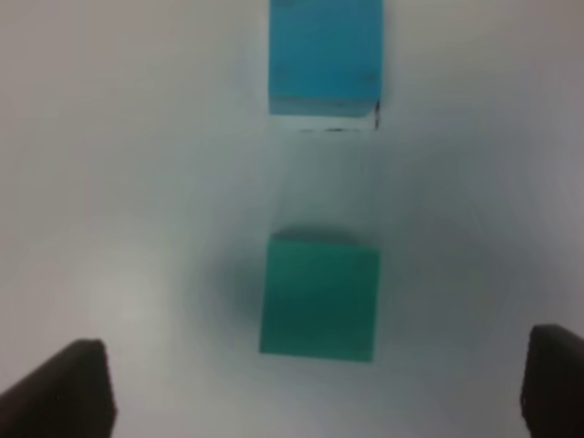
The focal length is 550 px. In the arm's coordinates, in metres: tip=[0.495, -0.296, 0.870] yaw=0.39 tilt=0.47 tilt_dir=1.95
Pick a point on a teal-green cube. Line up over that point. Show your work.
Teal-green cube: pixel (319, 299)
Where the gripper would land: (292, 319)
Offset right in the image ≈ 0.010 m
Offset up in the image ≈ 0.007 m
Image right, in the arm's axes = (cos(yaw), sin(yaw)) = (cos(0.39), sin(0.39)) = (0.925, 0.380)
Image up, in the arm's axes = (-sin(yaw), cos(yaw)) = (-0.380, 0.925)
Move = offset right × image right + offset up × image up = 0.010 × (0.925, 0.380) + 0.007 × (-0.380, 0.925) = (0.007, 0.010) m
Target = tip + move = (0.495, -0.296) + (0.007, 0.010) = (0.502, -0.286) m
Distance to move = √(0.007² + 0.010²) = 0.012 m
Lined up before the move (within 0.02 m)? 0.012 < 0.02, so yes
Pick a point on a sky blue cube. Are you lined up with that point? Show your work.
Sky blue cube: pixel (326, 55)
Where the gripper would land: (292, 319)
Offset right in the image ≈ 0.012 m
Offset up in the image ≈ 0.092 m
Image right, in the arm's axes = (cos(yaw), sin(yaw)) = (cos(0.39), sin(0.39)) = (0.925, 0.380)
Image up, in the arm's axes = (-sin(yaw), cos(yaw)) = (-0.380, 0.925)
Move = offset right × image right + offset up × image up = 0.012 × (0.925, 0.380) + 0.092 × (-0.380, 0.925) = (-0.024, 0.090) m
Target = tip + move = (0.495, -0.296) + (-0.024, 0.090) = (0.471, -0.206) m
Distance to move = √((-0.024)² + 0.090²) = 0.093 m
Lined up (within 0.02 m)? 0.093 ≥ 0.02, so no
